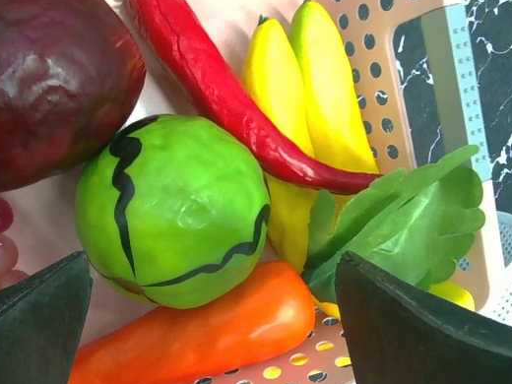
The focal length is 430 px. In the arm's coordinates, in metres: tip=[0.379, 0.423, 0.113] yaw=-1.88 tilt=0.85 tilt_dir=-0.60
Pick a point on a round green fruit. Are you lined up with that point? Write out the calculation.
Round green fruit: at (173, 205)
Going straight down, the gripper lands at: (209, 257)
Error right in the picture ≈ -0.012 m
Error up in the picture ≈ 0.019 m
Picture right, in the arm's axes = (cos(yaw), sin(yaw)) = (cos(-1.88), sin(-1.88)) = (-0.304, -0.953)
Picture up, in the arm's axes = (-sin(yaw), cos(yaw)) = (0.953, -0.304)
Move = error right × picture right + error up × picture up = -0.012 × (-0.304, -0.953) + 0.019 × (0.953, -0.304) = (0.022, 0.006) m
Target = tip + move = (0.379, 0.423) + (0.022, 0.006) = (0.401, 0.429) m
Length of the move = √(0.022² + 0.006²) = 0.023 m
Lined up (within 0.02 m)? 0.023 ≥ 0.02, so no
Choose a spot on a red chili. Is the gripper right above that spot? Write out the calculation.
Red chili: at (213, 73)
Going straight down, the gripper lands at: (209, 257)
Error right in the picture ≈ 0.014 m
Error up in the picture ≈ 0.074 m
Picture right, in the arm's axes = (cos(yaw), sin(yaw)) = (cos(-1.88), sin(-1.88)) = (-0.304, -0.953)
Picture up, in the arm's axes = (-sin(yaw), cos(yaw)) = (0.953, -0.304)
Move = error right × picture right + error up × picture up = 0.014 × (-0.304, -0.953) + 0.074 × (0.953, -0.304) = (0.066, -0.036) m
Target = tip + move = (0.379, 0.423) + (0.066, -0.036) = (0.445, 0.387) m
Length of the move = √(0.066² + (-0.036)²) = 0.075 m
Lined up (within 0.02 m)? 0.075 ≥ 0.02, so no
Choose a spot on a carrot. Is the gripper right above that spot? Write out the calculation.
Carrot: at (193, 342)
Going straight down, the gripper lands at: (209, 257)
Error right in the picture ≈ 0.004 m
Error up in the picture ≈ -0.044 m
Picture right, in the arm's axes = (cos(yaw), sin(yaw)) = (cos(-1.88), sin(-1.88)) = (-0.304, -0.953)
Picture up, in the arm's axes = (-sin(yaw), cos(yaw)) = (0.953, -0.304)
Move = error right × picture right + error up × picture up = 0.004 × (-0.304, -0.953) + (-0.044) × (0.953, -0.304) = (-0.043, 0.010) m
Target = tip + move = (0.379, 0.423) + (-0.043, 0.010) = (0.336, 0.433) m
Length of the move = √((-0.043)² + 0.010²) = 0.044 m
Lined up (within 0.02 m)? 0.044 ≥ 0.02, so no
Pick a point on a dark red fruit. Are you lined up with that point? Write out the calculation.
Dark red fruit: at (21, 73)
Going straight down, the gripper lands at: (209, 257)
Error right in the picture ≈ -0.060 m
Error up in the picture ≈ 0.062 m
Picture right, in the arm's axes = (cos(yaw), sin(yaw)) = (cos(-1.88), sin(-1.88)) = (-0.304, -0.953)
Picture up, in the arm's axes = (-sin(yaw), cos(yaw)) = (0.953, -0.304)
Move = error right × picture right + error up × picture up = -0.060 × (-0.304, -0.953) + 0.062 × (0.953, -0.304) = (0.077, 0.038) m
Target = tip + move = (0.379, 0.423) + (0.077, 0.038) = (0.456, 0.461) m
Length of the move = √(0.077² + 0.038²) = 0.086 m
Lined up (within 0.02 m)? 0.086 ≥ 0.02, so no
